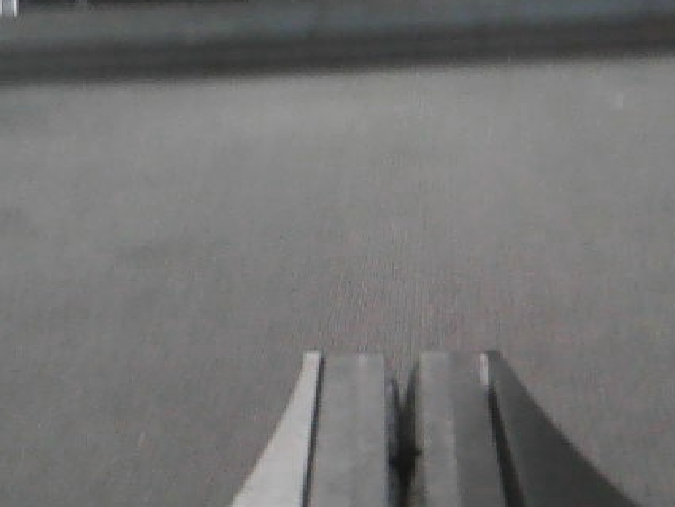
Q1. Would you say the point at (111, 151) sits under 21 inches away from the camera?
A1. No.

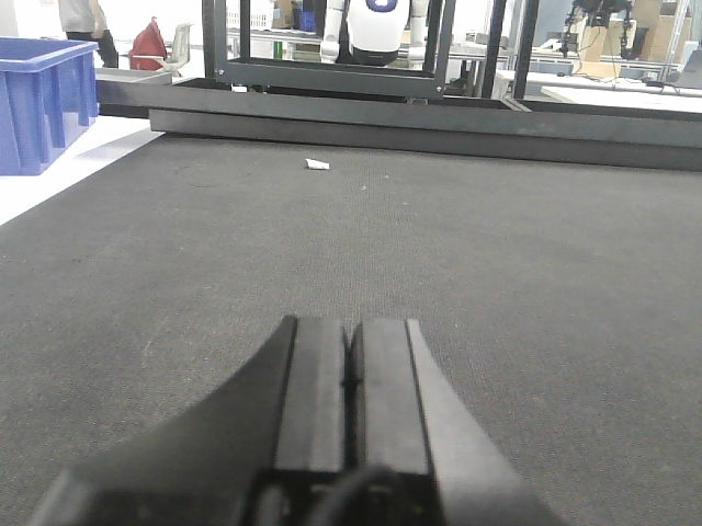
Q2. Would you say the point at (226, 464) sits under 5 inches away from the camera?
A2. Yes.

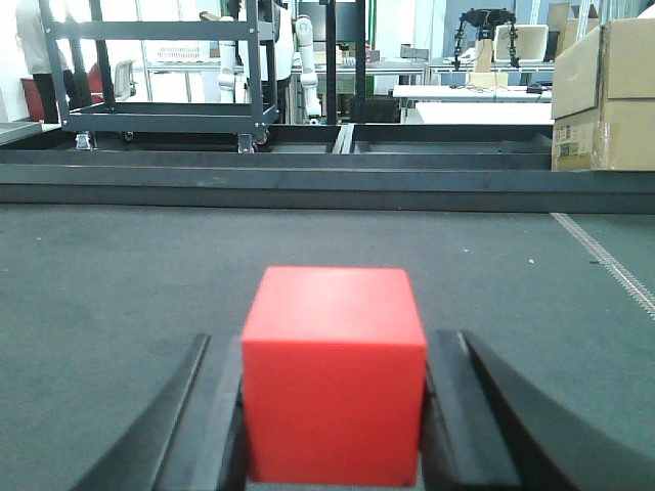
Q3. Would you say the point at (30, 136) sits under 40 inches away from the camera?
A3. No.

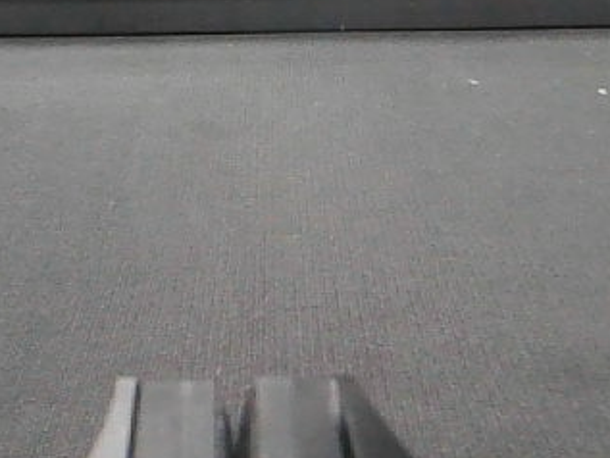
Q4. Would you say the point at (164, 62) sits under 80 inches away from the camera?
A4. Yes.

